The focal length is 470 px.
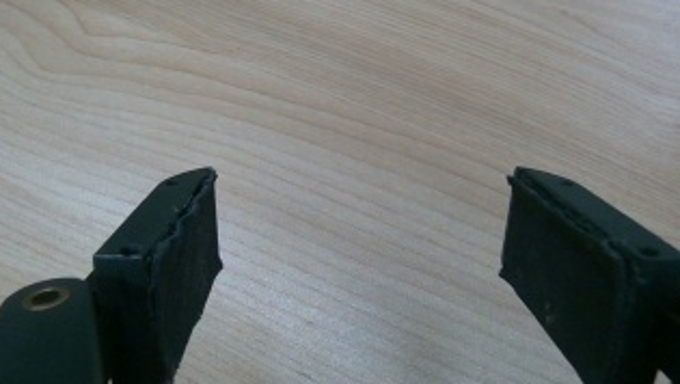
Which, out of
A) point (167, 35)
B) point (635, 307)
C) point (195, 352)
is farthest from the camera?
point (167, 35)

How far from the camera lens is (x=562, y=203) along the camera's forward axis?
0.279 ft

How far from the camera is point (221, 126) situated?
0.586 ft

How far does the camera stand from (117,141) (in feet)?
0.57

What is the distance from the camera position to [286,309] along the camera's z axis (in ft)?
0.48

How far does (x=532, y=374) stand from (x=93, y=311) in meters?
0.12

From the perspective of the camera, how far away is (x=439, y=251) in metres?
0.16

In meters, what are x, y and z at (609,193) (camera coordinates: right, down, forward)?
(0.097, 0.000, 0.173)

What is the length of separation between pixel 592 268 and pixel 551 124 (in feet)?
0.41

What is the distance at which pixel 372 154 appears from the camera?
6.93 inches

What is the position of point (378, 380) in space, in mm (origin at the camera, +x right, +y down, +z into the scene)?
(11, 55, 139)

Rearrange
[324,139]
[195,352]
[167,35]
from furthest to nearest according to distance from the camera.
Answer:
[167,35] > [324,139] > [195,352]

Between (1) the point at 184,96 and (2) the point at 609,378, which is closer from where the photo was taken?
(2) the point at 609,378

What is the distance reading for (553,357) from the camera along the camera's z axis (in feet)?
0.48

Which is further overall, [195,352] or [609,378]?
[195,352]

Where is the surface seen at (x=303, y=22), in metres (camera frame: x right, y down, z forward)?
(-0.017, -0.077, 0.207)

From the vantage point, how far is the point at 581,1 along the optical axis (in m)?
0.22

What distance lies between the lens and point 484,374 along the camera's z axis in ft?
0.46

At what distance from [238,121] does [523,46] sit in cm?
12.8

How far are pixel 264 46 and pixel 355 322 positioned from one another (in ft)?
0.40

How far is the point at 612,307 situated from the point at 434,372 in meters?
0.08

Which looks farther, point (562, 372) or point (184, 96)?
point (184, 96)

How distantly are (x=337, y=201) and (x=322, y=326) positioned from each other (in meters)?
0.04
